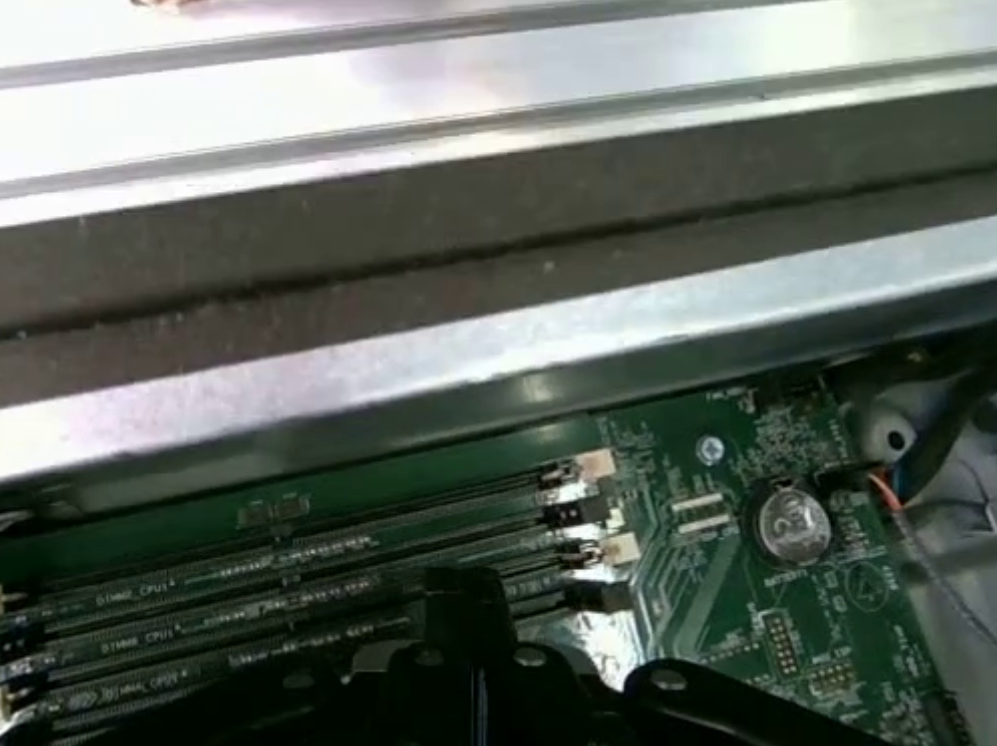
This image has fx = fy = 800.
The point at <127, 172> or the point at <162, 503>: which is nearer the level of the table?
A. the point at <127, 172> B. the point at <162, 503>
A
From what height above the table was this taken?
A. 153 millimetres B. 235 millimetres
B
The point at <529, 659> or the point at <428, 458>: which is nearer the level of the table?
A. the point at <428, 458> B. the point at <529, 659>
A
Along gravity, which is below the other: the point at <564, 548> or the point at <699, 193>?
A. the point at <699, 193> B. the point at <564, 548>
B
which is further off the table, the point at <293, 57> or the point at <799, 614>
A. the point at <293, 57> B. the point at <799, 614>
B
